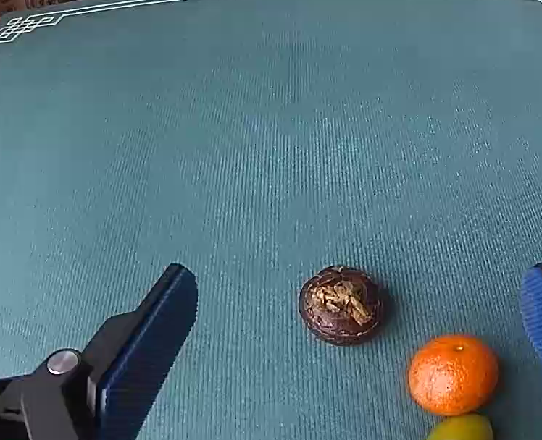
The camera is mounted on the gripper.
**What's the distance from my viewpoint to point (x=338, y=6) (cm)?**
39.5 centimetres

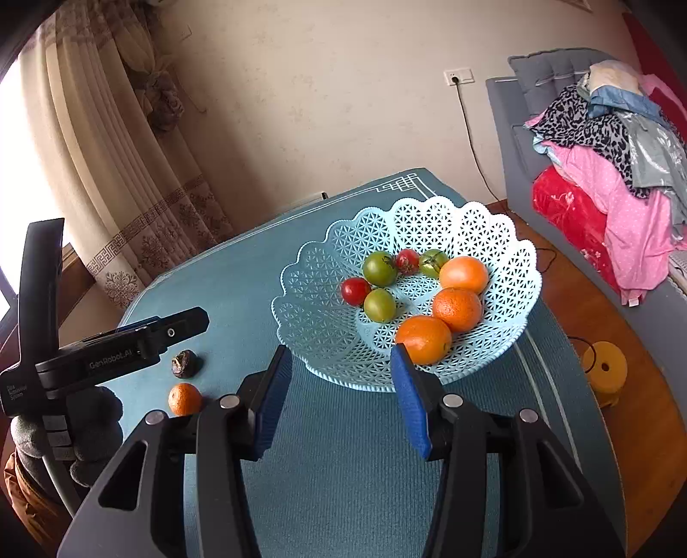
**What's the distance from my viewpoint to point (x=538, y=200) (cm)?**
103.1 centimetres

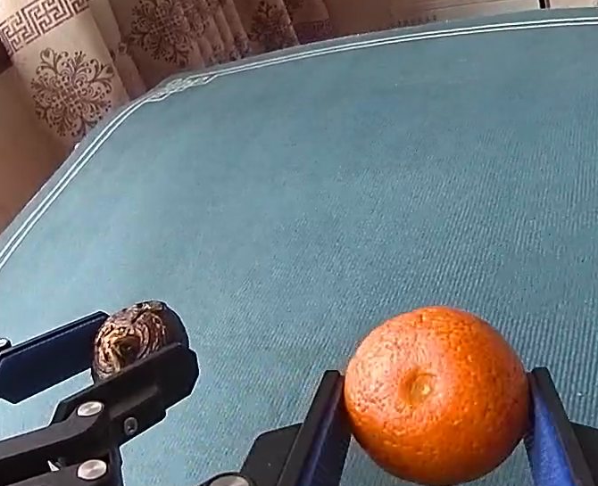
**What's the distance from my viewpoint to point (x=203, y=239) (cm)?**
35.9 centimetres

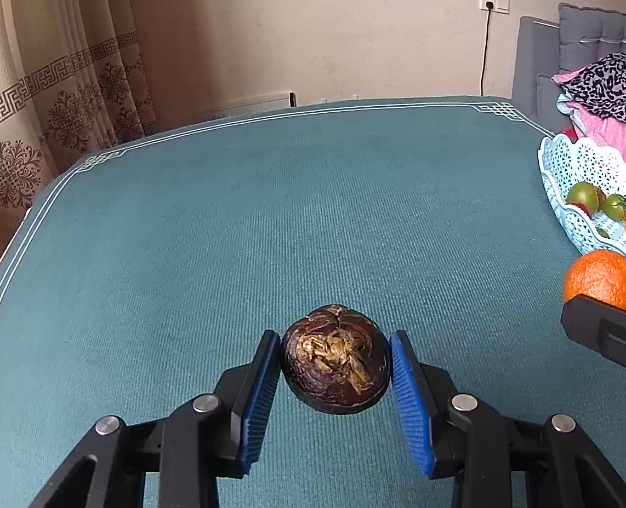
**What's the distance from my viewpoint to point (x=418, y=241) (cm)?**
25.7 centimetres

